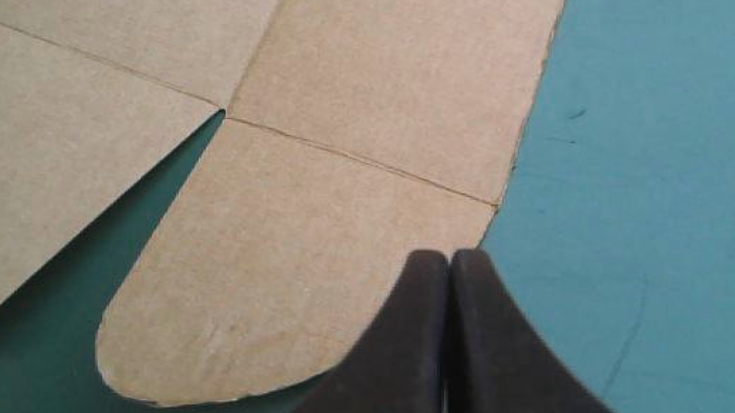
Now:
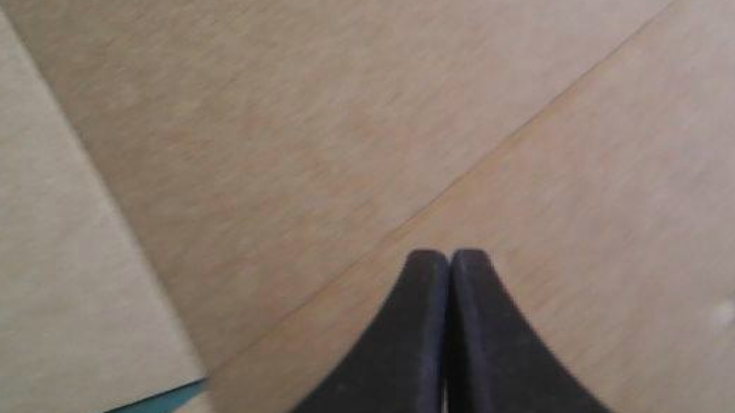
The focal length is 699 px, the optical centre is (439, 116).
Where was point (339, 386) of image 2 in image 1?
on the gripper
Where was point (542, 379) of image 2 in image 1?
on the gripper
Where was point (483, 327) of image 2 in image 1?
on the gripper
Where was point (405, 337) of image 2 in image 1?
on the gripper
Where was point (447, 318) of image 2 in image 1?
on the gripper
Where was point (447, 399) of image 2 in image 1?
on the gripper
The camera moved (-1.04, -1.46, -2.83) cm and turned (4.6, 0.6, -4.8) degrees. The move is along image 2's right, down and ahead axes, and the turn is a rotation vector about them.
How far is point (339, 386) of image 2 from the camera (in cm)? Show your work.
Match in image 1: it moves with the camera, so can't triangulate
Depth by eye ≈ 7.8 cm
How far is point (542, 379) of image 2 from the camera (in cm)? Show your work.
Match in image 1: it moves with the camera, so can't triangulate
Depth by eye ≈ 8.0 cm
